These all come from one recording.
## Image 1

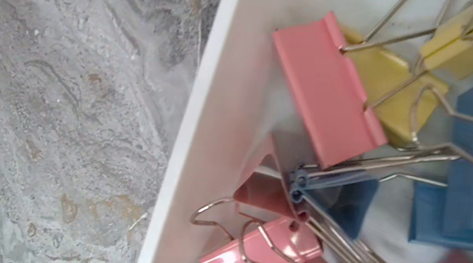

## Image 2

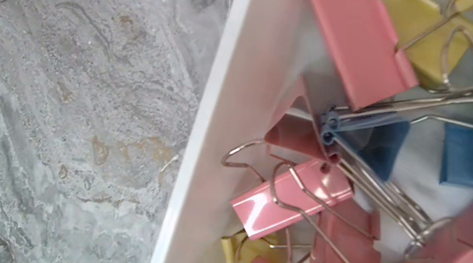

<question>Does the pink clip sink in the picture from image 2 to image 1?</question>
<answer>Yes.</answer>
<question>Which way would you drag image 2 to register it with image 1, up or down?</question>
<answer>Down.</answer>
